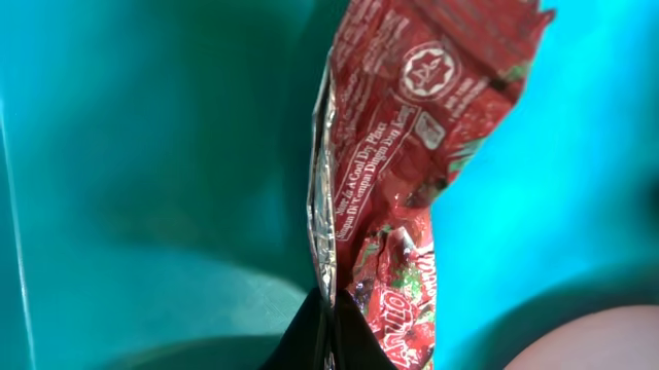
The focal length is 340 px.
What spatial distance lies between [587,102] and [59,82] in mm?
130

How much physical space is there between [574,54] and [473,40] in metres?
0.04

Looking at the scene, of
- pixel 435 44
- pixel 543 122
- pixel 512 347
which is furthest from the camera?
pixel 512 347

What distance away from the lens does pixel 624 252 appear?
4.24 inches

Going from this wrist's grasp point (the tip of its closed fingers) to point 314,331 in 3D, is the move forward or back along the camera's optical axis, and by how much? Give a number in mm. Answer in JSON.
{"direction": "back", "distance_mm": 27}

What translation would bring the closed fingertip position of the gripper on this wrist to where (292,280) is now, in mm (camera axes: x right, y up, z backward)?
(-10, 6, -4)

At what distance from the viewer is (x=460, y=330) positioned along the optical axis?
11.3cm

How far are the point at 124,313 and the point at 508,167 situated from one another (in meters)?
0.12

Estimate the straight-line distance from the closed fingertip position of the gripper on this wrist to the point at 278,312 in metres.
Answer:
0.02

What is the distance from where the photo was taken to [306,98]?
0.266ft

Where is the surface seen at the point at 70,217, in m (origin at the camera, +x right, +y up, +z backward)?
(-0.067, -0.008, -0.086)

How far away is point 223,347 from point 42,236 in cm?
6.0

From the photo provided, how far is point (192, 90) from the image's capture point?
3.07 inches

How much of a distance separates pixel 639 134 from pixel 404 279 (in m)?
0.08

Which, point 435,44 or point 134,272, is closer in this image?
point 435,44

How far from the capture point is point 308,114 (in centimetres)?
8.3

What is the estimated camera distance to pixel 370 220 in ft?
0.27

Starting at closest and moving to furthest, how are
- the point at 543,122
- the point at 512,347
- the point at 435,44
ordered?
the point at 435,44, the point at 543,122, the point at 512,347

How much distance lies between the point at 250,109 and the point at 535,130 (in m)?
0.07

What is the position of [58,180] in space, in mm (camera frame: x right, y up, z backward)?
(-68, 1, -82)

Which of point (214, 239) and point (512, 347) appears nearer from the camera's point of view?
point (214, 239)

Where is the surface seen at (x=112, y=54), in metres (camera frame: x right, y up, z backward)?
(-0.048, 0.029, -0.073)

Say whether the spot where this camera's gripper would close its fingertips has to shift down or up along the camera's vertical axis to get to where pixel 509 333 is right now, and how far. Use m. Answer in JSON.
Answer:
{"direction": "down", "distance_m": 0.018}

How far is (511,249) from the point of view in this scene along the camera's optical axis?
10.3 centimetres

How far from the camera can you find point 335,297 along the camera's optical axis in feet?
0.28

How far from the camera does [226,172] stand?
0.282ft
